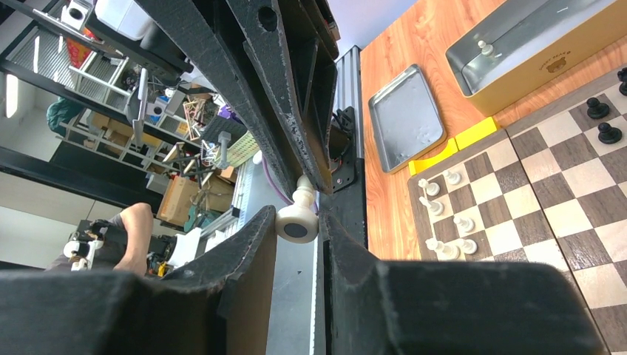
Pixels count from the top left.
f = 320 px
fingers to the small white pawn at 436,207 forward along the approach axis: 14.3 cm
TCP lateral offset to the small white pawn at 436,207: 16.4 cm to the right
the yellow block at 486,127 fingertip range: 34.3 cm
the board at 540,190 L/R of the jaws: Right
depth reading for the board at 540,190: 31.6 cm
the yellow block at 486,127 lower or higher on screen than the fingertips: Higher
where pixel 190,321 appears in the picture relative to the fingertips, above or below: Below
